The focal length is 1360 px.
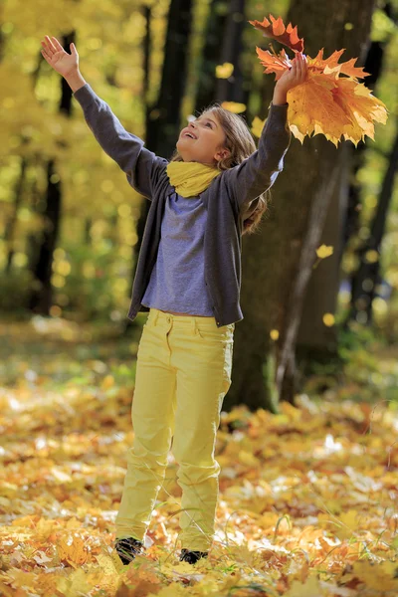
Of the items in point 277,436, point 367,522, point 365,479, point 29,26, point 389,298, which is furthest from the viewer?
point 389,298

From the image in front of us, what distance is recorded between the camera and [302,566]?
14.8 ft

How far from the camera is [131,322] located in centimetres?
2425

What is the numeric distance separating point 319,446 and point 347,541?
4231 mm

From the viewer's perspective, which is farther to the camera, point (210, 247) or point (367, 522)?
point (367, 522)

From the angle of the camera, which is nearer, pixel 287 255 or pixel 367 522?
pixel 367 522

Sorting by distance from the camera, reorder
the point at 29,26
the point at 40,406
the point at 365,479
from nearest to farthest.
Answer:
the point at 365,479
the point at 40,406
the point at 29,26

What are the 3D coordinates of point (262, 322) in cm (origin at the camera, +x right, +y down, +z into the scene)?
(51, 20, 1097)

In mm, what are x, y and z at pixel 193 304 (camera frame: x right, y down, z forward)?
(-22, 26, 5420)

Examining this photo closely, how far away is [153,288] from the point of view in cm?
575

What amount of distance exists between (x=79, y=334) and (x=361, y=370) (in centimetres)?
962

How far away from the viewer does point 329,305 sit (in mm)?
17490

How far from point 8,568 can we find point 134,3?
21143mm

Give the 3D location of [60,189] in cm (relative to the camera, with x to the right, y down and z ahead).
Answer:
(-309, -242, 3031)

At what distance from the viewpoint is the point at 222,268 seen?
5.37 meters

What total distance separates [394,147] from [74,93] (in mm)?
22541

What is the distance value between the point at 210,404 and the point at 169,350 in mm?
278

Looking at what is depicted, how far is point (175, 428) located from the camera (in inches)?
218

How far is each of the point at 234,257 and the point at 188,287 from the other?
0.22 m

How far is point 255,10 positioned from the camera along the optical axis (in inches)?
864

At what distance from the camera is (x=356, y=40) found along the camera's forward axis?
34.4ft

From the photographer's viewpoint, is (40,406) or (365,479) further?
(40,406)

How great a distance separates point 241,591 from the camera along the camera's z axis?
4040 millimetres
